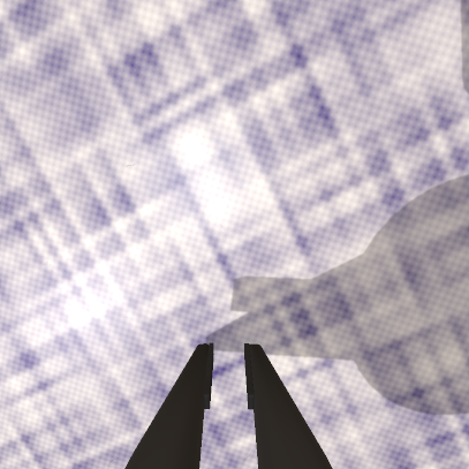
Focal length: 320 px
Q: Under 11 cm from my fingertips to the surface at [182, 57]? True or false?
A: true
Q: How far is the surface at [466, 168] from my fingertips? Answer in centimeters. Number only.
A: 8.3
